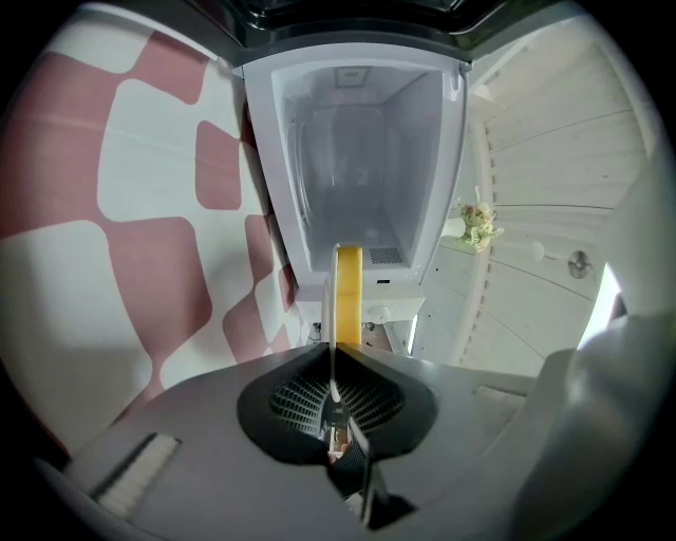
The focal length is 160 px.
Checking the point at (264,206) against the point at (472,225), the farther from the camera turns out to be the point at (472,225).
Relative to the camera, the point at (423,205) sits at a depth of nineteen centimetres.
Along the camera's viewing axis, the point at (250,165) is seventeen centimetres out.
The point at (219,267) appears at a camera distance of thirteen centimetres.
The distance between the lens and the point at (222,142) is eleven centimetres.
